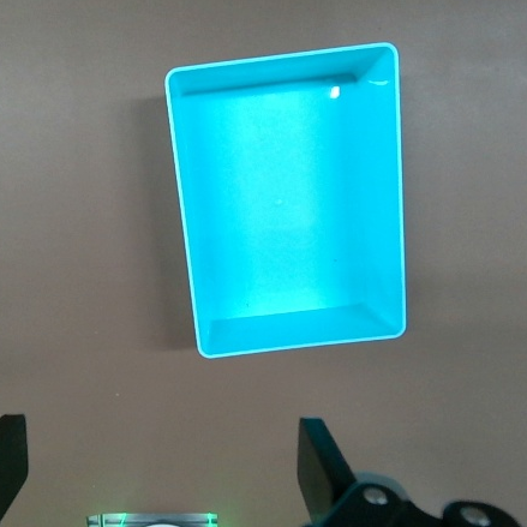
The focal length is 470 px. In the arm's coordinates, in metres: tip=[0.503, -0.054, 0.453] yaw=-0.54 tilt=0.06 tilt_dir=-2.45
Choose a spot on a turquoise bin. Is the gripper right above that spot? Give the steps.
Turquoise bin: pixel (388, 199)
Going straight down, the gripper lands at: (191, 258)
Gap right in the image ≈ 0.223 m
Gap up in the image ≈ 0.059 m
Image right, in the arm's axes = (cos(yaw), sin(yaw)) = (cos(-0.54), sin(-0.54)) = (0.858, -0.514)
Image up, in the arm's axes = (-sin(yaw), cos(yaw)) = (0.514, 0.858)
Move = gap right * image right + gap up * image up = 0.223 * (0.858, -0.514) + 0.059 * (0.514, 0.858) = (0.222, -0.064) m
Goal = tip + move = (0.503, -0.054) + (0.222, -0.064) = (0.725, -0.118) m
Distance to move = sqrt(0.222^2 + (-0.064)^2) = 0.231 m
Lined up (within 0.02 m)? 0.231 >= 0.02, so no
